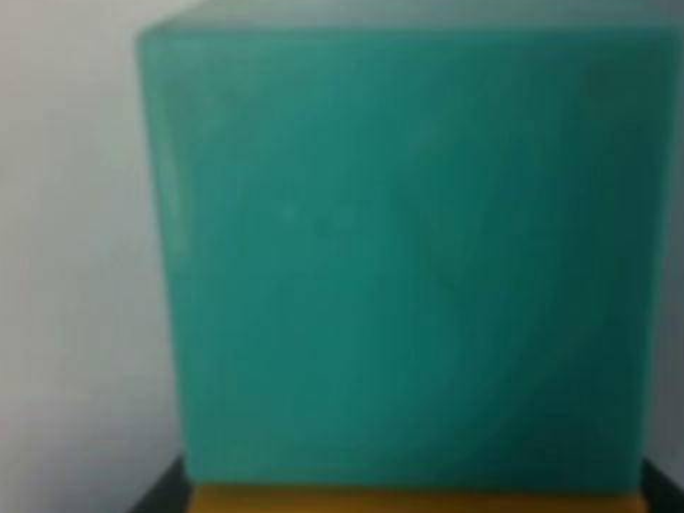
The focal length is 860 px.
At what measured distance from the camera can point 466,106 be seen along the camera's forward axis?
0.236 feet

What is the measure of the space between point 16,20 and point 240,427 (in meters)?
0.059

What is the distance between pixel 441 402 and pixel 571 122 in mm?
29

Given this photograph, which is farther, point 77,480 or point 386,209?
point 77,480

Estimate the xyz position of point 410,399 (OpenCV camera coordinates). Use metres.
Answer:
(0.007, 0.014, 0.083)

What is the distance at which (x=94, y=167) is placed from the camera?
0.113 metres

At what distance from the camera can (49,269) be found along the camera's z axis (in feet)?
0.387

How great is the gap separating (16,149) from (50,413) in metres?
0.038

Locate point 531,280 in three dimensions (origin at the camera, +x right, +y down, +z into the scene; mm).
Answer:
(17, 2, 78)

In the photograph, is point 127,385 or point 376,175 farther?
point 127,385

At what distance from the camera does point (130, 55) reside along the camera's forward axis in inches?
4.26

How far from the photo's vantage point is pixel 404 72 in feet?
0.233

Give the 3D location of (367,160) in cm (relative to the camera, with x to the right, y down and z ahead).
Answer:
(0.2, -0.8, 7.4)

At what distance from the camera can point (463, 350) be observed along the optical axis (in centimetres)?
8.1

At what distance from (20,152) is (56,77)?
11 mm

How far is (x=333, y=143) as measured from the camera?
0.074m

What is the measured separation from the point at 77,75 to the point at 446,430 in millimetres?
64

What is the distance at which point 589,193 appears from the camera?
7.5 centimetres

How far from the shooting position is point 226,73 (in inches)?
2.85

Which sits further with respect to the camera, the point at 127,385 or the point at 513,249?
the point at 127,385
